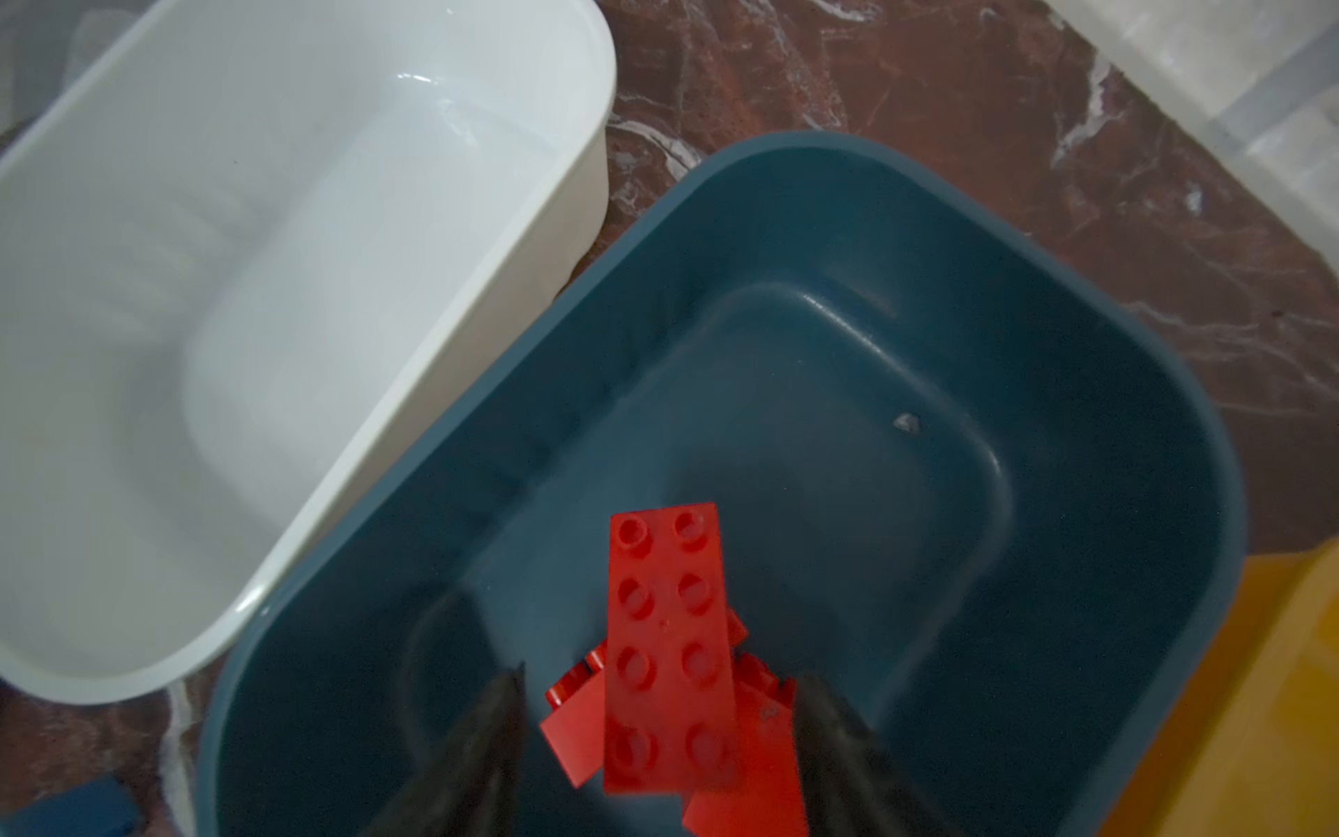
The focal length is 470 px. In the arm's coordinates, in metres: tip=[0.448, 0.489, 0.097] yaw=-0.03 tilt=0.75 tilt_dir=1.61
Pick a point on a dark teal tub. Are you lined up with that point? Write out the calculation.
Dark teal tub: at (825, 356)
Where the gripper would land if lowered vertically: (650, 676)
Error right in the picture ≈ 0.066 m
Error up in the picture ≈ 0.097 m
Picture right, in the arm's axes = (cos(yaw), sin(yaw)) = (cos(-0.03), sin(-0.03)) = (1.000, -0.030)
Picture up, in the arm's axes = (-sin(yaw), cos(yaw)) = (0.030, 1.000)
Move = error right · picture right + error up · picture up = 0.066 · (1.000, -0.030) + 0.097 · (0.030, 1.000) = (0.069, 0.095) m
New position = tip + move = (0.448, 0.489) + (0.069, 0.095) = (0.517, 0.584) m
Length of the move = √(0.069² + 0.095²) = 0.117 m
Lined up (within 0.02 m)? 0.117 ≥ 0.02, so no
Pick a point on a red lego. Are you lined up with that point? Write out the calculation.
Red lego: at (667, 652)
Where the gripper would land if lowered vertically: (650, 676)
Error right in the picture ≈ 0.004 m
Error up in the picture ≈ 0.004 m
Picture right, in the arm's axes = (cos(yaw), sin(yaw)) = (cos(-0.03), sin(-0.03)) = (1.000, -0.030)
Picture up, in the arm's axes = (-sin(yaw), cos(yaw)) = (0.030, 1.000)
Move = error right · picture right + error up · picture up = 0.004 · (1.000, -0.030) + 0.004 · (0.030, 1.000) = (0.004, 0.004) m
New position = tip + move = (0.448, 0.489) + (0.004, 0.004) = (0.452, 0.493) m
Length of the move = √(0.004² + 0.004²) = 0.006 m
Lined up (within 0.02 m)? 0.006 < 0.02, so yes
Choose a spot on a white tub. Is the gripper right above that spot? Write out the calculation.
White tub: at (304, 199)
Where the gripper would land if lowered vertically: (650, 676)
Error right in the picture ≈ -0.163 m
Error up in the picture ≈ 0.177 m
Picture right, in the arm's axes = (cos(yaw), sin(yaw)) = (cos(-0.03), sin(-0.03)) = (1.000, -0.030)
Picture up, in the arm's axes = (-sin(yaw), cos(yaw)) = (0.030, 1.000)
Move = error right · picture right + error up · picture up = -0.163 · (1.000, -0.030) + 0.177 · (0.030, 1.000) = (-0.158, 0.182) m
New position = tip + move = (0.448, 0.489) + (-0.158, 0.182) = (0.290, 0.671) m
Length of the move = √((-0.158)² + 0.182²) = 0.241 m
Lined up (within 0.02 m)? 0.241 ≥ 0.02, so no
